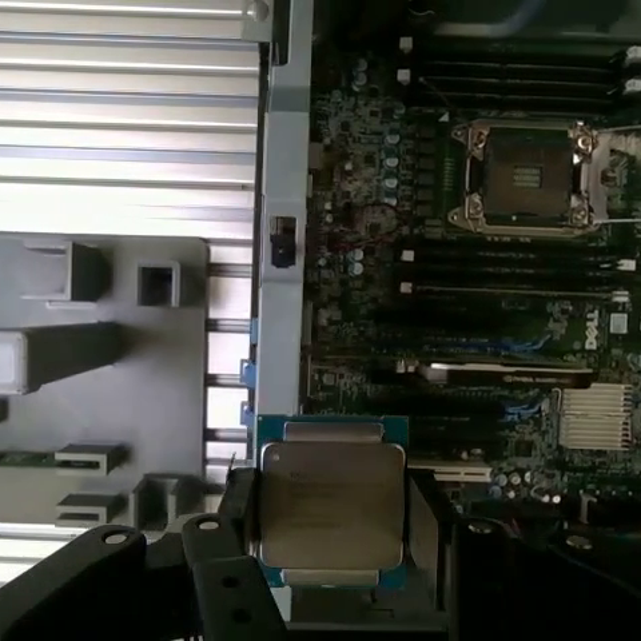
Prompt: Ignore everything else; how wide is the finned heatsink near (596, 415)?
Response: ~4.7 cm

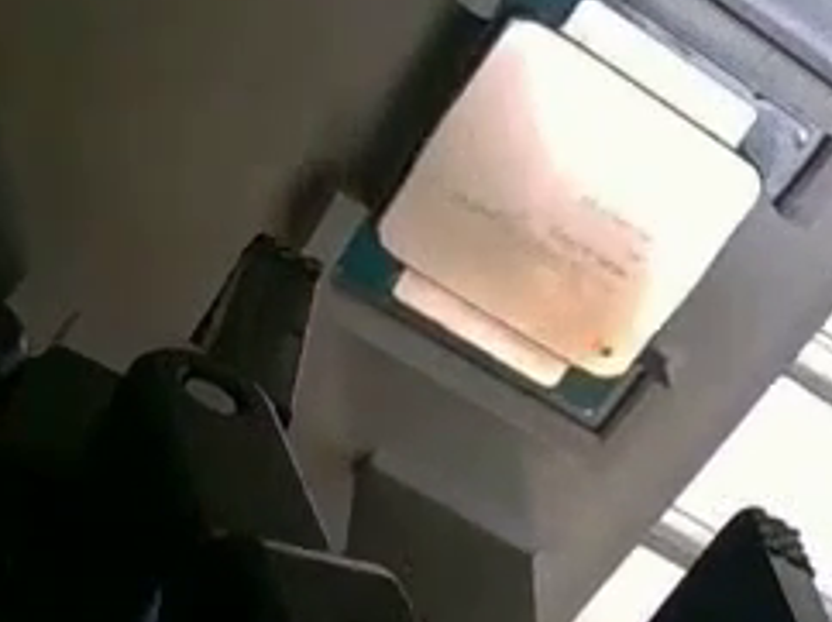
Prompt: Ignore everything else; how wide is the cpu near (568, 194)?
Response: ~4.3 cm

